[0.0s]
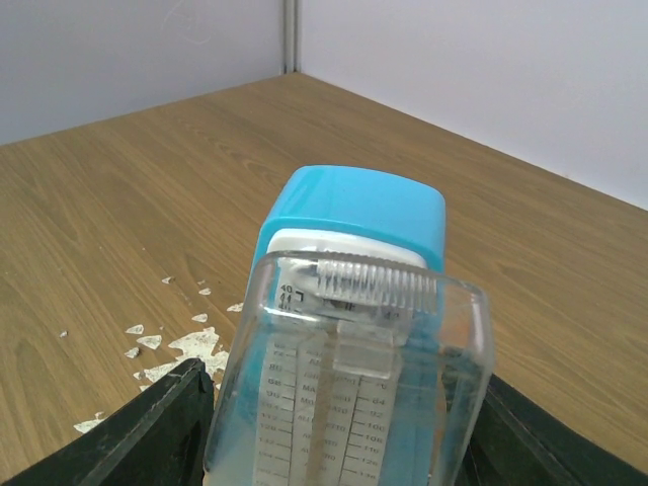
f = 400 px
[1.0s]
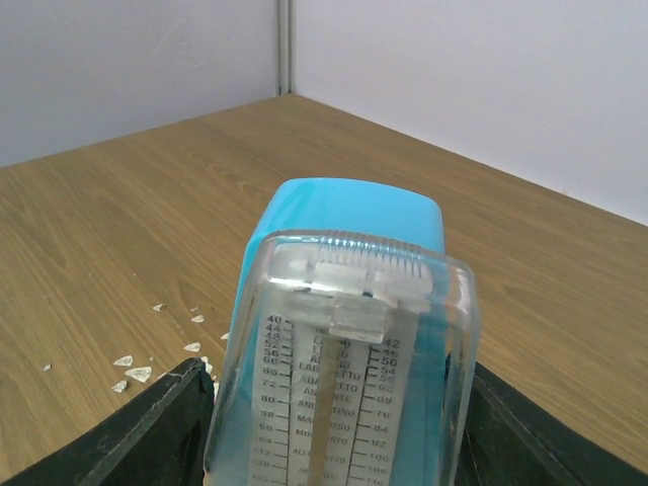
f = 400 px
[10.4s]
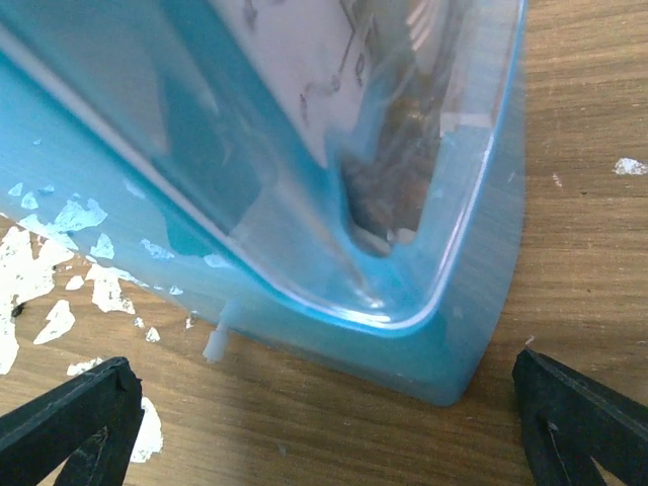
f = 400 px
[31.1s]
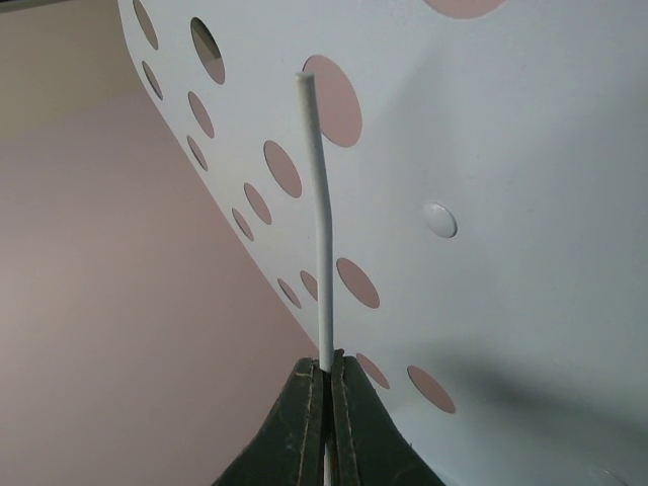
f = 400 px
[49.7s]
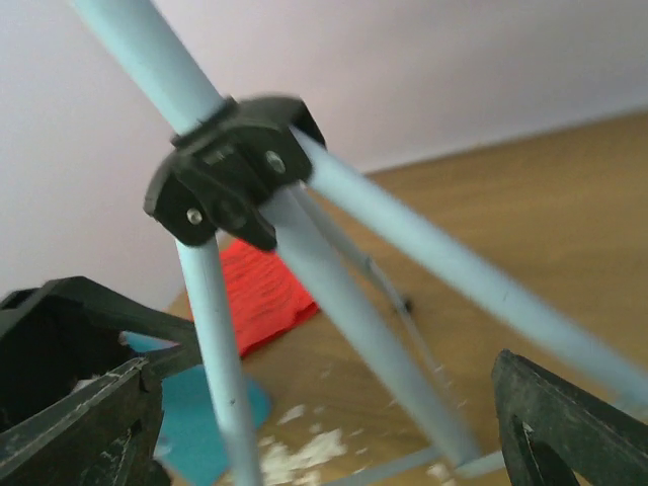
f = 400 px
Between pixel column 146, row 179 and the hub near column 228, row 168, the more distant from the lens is pixel column 146, row 179.
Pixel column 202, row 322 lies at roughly 14.5 cm from the camera.
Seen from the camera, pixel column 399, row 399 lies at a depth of 21.5 cm.
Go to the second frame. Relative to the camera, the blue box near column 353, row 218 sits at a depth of 7.7 cm.
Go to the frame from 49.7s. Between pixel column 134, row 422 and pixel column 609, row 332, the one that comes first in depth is pixel column 134, row 422.
